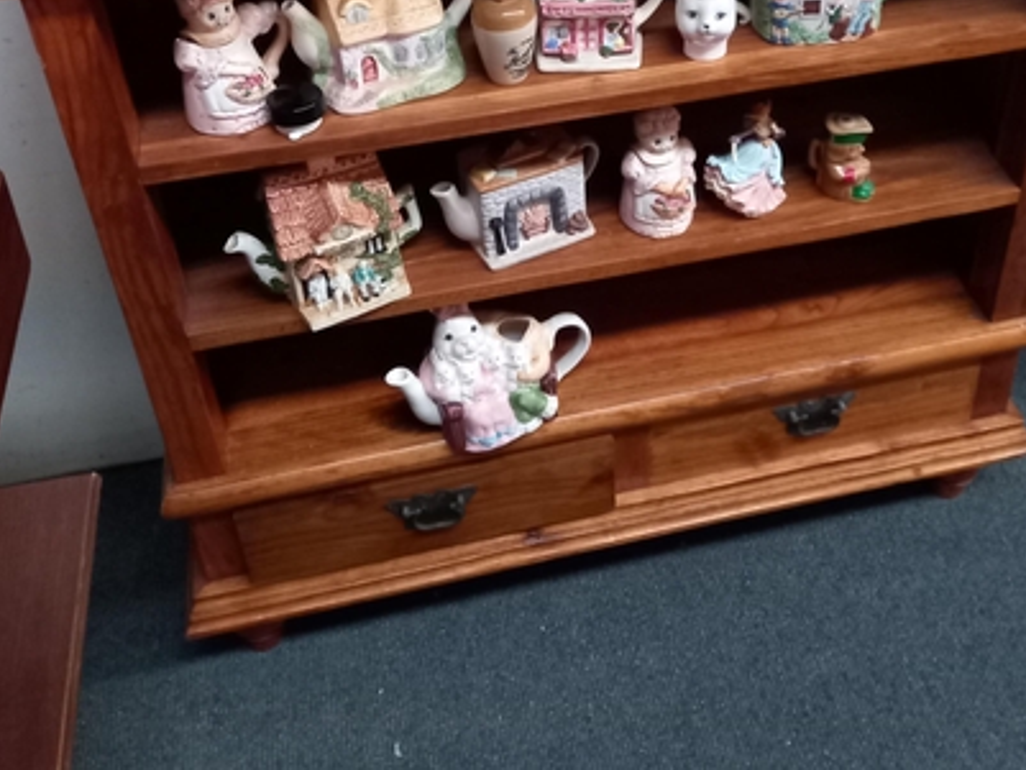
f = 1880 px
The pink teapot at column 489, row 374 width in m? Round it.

0.2 m

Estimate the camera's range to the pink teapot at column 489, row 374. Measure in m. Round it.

2.1 m

